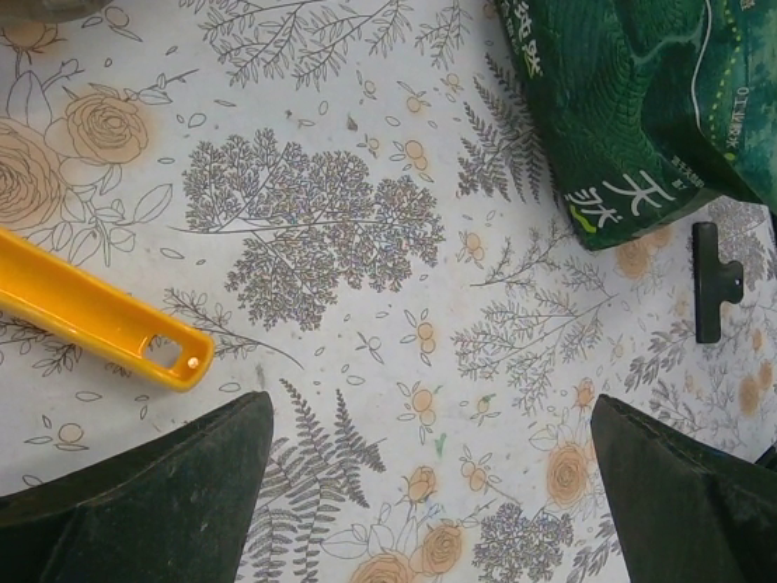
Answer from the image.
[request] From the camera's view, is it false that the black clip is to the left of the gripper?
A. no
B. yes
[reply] B
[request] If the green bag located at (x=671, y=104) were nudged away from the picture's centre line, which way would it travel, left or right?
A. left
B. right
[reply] B
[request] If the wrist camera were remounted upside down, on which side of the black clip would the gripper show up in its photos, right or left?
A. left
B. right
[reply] B
